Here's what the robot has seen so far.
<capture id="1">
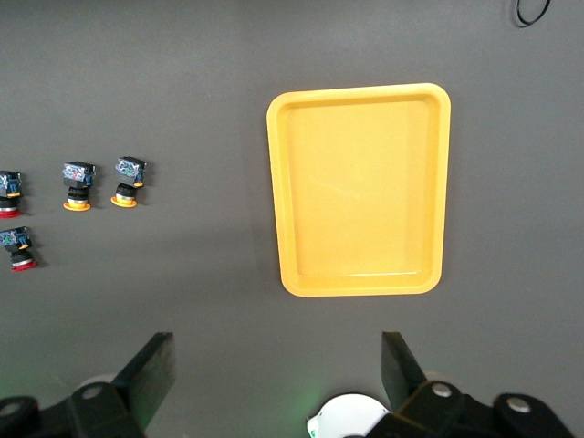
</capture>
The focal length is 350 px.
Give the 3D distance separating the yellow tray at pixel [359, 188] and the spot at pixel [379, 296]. About 20.1 centimeters.
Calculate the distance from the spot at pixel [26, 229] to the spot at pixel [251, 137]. About 45.9 centimeters.
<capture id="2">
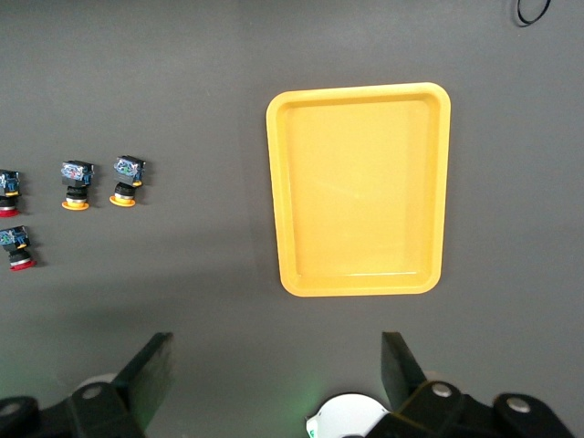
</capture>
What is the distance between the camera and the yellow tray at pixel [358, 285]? Roughly 60.8 centimeters.
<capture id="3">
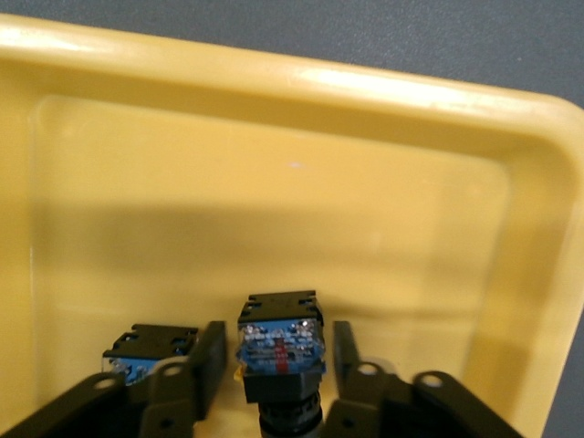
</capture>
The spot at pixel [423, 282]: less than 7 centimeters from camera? Nope
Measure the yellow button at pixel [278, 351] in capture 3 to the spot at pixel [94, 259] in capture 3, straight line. My estimate is 10.1 centimeters.
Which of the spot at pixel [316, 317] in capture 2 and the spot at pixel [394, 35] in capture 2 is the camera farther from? I'd go with the spot at pixel [316, 317] in capture 2.
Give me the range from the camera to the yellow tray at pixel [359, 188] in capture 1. The yellow tray at pixel [359, 188] in capture 1 sits about 57.2 centimeters away.
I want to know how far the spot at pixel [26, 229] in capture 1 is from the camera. Its depth is about 64.4 centimeters.
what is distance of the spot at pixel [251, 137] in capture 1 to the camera 56.1 centimeters from the camera.
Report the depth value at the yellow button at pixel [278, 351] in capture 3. Depth: 13.8 centimeters.
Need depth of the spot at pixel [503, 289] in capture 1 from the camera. The spot at pixel [503, 289] in capture 1 sits about 60.7 centimeters away.
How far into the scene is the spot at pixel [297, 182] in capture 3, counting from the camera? Approximately 16.0 centimeters.
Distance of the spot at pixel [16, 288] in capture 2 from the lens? About 68.3 centimeters.
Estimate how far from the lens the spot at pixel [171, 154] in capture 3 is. About 15.9 centimeters.
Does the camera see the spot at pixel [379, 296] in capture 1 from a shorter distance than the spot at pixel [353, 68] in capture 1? Nope
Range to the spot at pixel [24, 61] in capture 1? Looks like 55.4 centimeters.
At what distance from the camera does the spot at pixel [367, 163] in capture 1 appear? Depth: 55.9 centimeters.
